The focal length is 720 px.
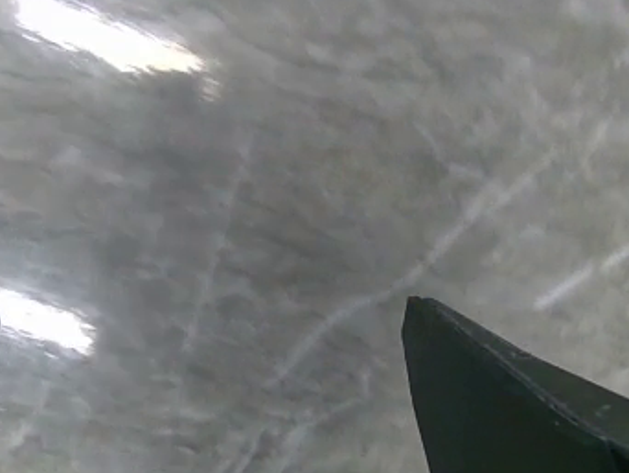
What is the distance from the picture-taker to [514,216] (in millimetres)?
272

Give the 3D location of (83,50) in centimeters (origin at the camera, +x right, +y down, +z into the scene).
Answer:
(-7.6, -6.1, 22.9)

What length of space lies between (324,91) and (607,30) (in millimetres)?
104

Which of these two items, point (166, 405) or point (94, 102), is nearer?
point (94, 102)

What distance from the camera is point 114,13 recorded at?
0.752ft

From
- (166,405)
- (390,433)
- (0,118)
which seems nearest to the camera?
(0,118)

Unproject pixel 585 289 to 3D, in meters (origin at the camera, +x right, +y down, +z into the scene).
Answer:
(0.101, 0.020, 0.284)

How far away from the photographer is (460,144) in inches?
10.36

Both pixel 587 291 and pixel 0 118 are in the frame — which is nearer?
pixel 0 118

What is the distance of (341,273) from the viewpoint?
0.262m

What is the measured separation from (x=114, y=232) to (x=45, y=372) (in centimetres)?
5.6

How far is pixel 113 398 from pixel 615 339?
0.626 feet

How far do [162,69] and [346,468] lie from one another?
162 mm

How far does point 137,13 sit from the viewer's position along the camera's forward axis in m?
0.231

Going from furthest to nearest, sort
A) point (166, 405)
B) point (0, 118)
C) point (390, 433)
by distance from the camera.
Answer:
point (390, 433)
point (166, 405)
point (0, 118)

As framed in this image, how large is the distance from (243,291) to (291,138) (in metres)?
0.056

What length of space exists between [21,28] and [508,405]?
0.641ft

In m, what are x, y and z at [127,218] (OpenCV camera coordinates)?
(-0.064, -0.006, 0.242)

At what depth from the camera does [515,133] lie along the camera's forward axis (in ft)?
0.875

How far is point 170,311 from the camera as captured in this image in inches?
9.89

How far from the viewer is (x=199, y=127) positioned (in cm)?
24.2

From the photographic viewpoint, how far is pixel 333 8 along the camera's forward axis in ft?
0.803

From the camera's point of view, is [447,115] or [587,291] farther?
[587,291]
